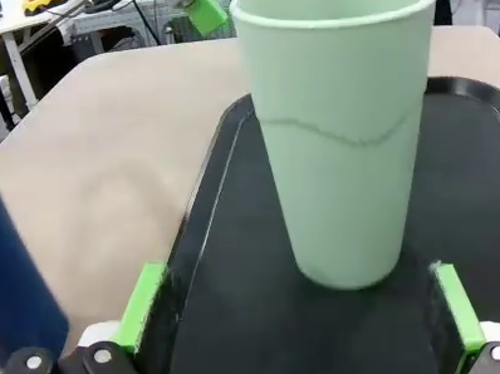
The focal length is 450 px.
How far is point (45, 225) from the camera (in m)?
0.323
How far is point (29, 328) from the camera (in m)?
0.198
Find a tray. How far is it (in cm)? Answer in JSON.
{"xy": [250, 345], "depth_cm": 22.3}
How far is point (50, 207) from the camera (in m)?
0.342
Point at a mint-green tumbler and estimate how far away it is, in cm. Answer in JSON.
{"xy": [333, 40], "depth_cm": 16.1}
